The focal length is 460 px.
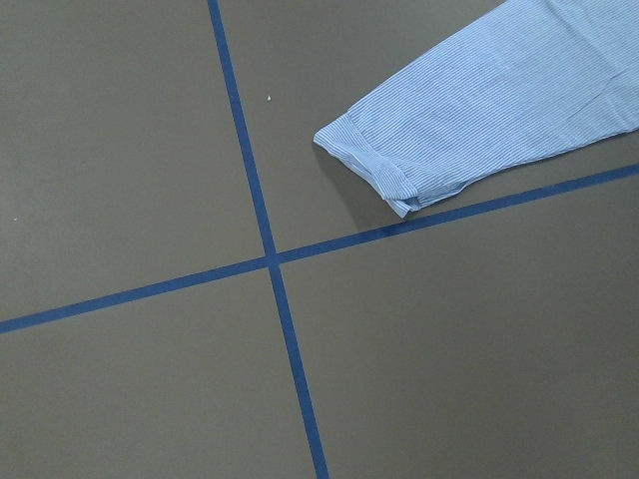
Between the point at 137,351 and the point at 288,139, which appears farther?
the point at 288,139

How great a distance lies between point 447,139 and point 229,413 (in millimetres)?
314

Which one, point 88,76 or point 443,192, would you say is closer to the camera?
point 443,192

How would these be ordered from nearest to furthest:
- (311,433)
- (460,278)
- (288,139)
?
(311,433) < (460,278) < (288,139)

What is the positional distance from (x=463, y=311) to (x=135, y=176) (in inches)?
12.69

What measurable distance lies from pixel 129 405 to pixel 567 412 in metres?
0.368

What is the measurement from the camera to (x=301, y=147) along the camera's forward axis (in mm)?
438

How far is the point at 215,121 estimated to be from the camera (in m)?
0.443

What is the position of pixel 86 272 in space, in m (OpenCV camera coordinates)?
(-0.208, 0.027, 0.413)

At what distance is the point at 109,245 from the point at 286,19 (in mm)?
279

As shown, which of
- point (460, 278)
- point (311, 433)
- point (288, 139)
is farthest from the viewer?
point (288, 139)

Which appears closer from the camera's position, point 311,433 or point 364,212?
point 311,433

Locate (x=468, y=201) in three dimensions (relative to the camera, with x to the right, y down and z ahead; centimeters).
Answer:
(13.7, -3.8, 42.7)

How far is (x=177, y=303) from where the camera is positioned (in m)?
0.407

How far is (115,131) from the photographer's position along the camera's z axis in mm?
441

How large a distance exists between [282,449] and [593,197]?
0.358 metres

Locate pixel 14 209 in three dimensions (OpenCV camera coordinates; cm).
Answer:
(-28.0, -3.0, 42.5)

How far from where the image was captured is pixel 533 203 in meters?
0.427

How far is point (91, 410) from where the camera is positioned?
0.389 m

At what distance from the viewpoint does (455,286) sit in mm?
411

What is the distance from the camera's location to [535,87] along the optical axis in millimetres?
449

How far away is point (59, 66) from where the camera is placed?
455mm

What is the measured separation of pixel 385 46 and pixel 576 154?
0.210 metres
